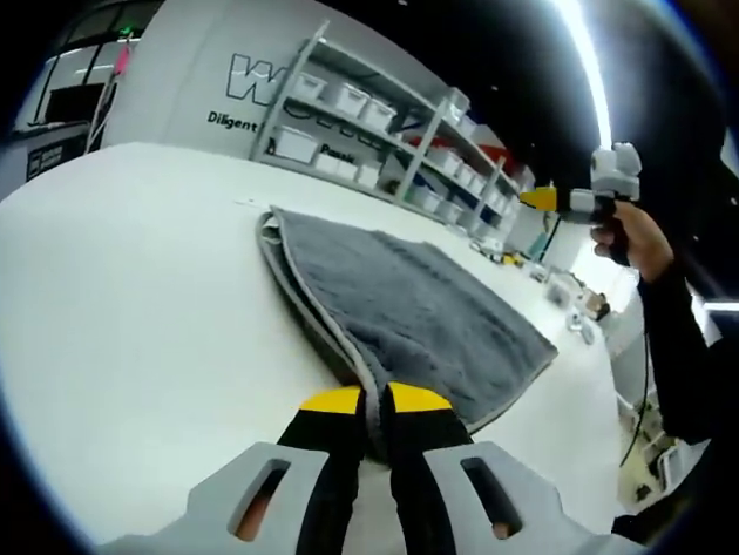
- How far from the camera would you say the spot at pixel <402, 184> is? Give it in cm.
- 254.9 cm
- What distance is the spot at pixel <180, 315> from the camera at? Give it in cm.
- 11.5 cm
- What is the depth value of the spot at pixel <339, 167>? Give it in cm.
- 238.5 cm
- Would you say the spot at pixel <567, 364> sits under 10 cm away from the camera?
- No
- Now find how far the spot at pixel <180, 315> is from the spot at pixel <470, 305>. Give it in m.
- 0.315 m
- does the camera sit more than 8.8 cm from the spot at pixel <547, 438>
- Yes
